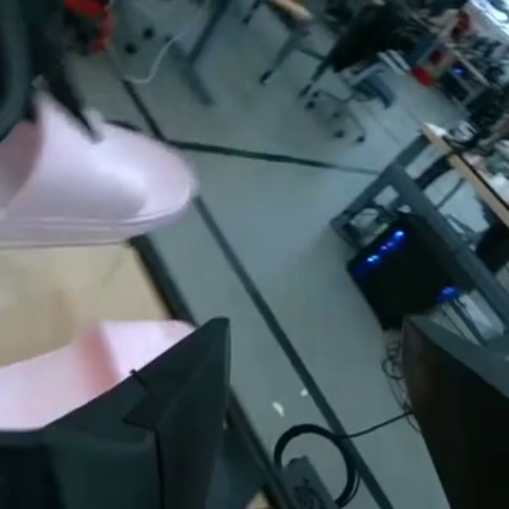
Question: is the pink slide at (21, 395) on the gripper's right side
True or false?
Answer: False

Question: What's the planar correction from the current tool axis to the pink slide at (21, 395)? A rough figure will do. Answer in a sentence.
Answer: In the gripper frame, pointing the fingers straight at the pink slide at (21, 395) calls for a shift of 0.20 m left and 0.16 m down.

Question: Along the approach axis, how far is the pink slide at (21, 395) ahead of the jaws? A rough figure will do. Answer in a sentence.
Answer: Only counting the approach direction, the pink slide at (21, 395) is forward of the fingertip plane by 0.18 m.

